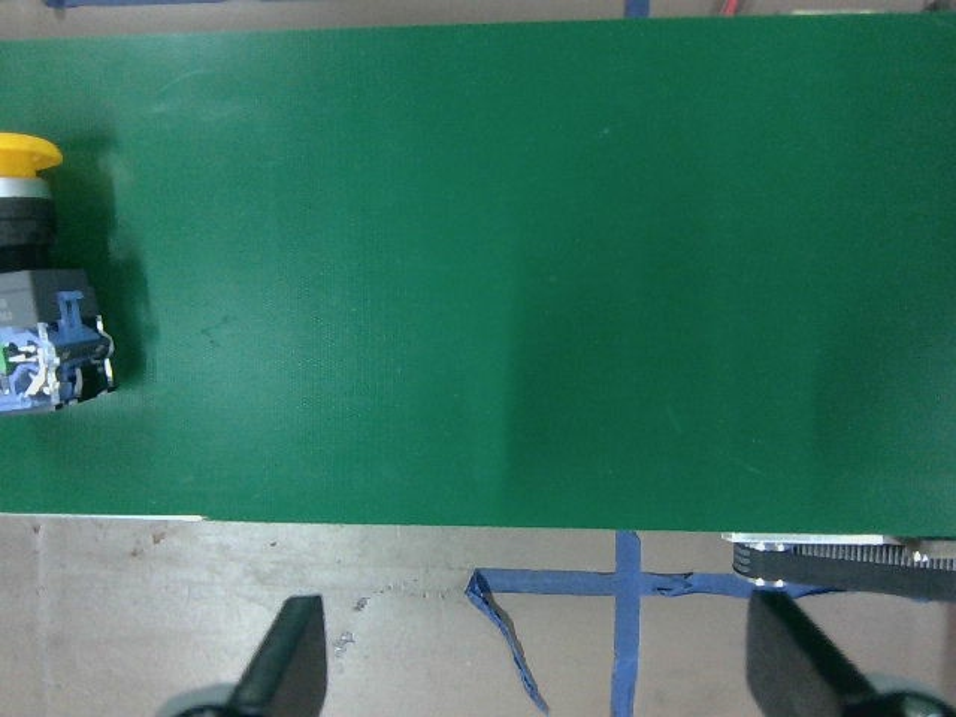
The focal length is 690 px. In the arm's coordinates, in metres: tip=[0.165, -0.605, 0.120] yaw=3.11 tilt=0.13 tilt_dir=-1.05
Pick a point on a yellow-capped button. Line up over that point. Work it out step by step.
Yellow-capped button: pixel (24, 156)
Going straight down, the gripper lands at: (532, 544)
Error right in the picture ≈ -0.145 m
Error up in the picture ≈ 0.119 m
Picture right, in the arm's axes = (cos(yaw), sin(yaw)) = (cos(3.11), sin(3.11)) = (-1.000, 0.032)
Picture up, in the arm's axes = (-sin(yaw), cos(yaw)) = (-0.032, -1.000)
Move = error right × picture right + error up × picture up = -0.145 × (-1.000, 0.032) + 0.119 × (-0.032, -1.000) = (0.141, -0.124) m
Target = tip + move = (0.165, -0.605) + (0.141, -0.124) = (0.306, -0.729) m
Distance to move = √(0.141² + (-0.124)²) = 0.188 m
Lined up before moving (within 0.02 m)? 0.188 ≥ 0.02, so no
